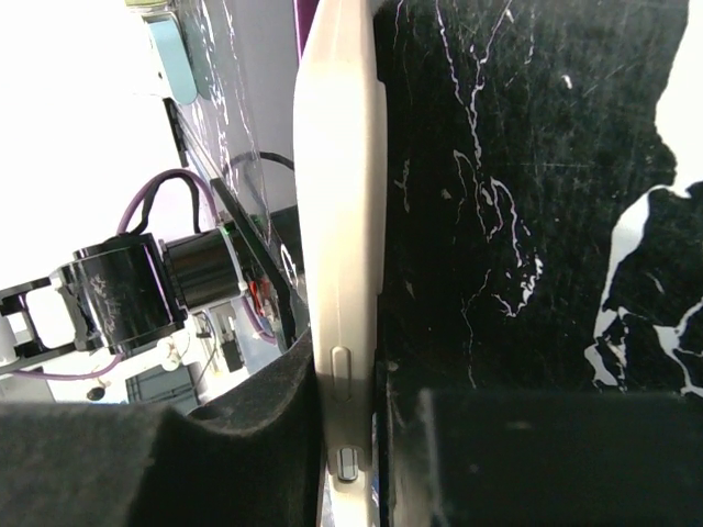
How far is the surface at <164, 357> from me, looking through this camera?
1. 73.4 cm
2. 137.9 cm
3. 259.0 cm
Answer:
2
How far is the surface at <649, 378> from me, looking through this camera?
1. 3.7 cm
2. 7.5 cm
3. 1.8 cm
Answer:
2
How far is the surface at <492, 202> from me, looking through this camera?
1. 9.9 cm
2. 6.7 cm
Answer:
1
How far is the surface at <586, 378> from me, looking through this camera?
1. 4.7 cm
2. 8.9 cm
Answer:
2
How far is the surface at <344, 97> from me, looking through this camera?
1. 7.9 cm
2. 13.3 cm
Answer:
1
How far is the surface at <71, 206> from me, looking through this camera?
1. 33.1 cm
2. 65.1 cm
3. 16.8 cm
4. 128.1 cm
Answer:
2
